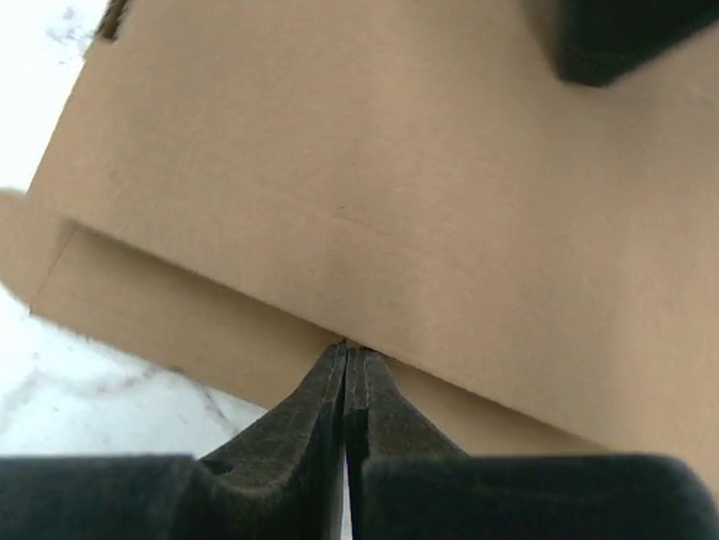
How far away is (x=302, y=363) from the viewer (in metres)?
0.163

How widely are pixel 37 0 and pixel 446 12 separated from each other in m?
0.111

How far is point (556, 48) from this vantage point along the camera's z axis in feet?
0.456

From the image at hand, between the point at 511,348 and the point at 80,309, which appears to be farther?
the point at 80,309

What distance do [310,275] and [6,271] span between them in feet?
0.292

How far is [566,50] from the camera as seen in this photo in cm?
13.0

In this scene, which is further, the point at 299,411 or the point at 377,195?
the point at 377,195

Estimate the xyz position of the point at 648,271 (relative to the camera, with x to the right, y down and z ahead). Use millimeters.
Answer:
(73, 0, 142)

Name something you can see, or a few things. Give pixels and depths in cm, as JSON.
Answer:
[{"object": "paper box", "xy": [387, 195], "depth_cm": 13.7}]

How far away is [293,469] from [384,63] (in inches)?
3.95

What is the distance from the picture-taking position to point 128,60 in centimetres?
13.4

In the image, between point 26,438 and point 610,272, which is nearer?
point 610,272

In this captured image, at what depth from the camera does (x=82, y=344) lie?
163 mm

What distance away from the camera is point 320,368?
0.123 meters

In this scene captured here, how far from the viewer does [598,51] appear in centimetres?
12.3

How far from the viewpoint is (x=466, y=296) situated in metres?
0.139

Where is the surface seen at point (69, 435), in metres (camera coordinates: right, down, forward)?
(-0.083, 0.047, 0.163)

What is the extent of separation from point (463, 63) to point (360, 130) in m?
0.030
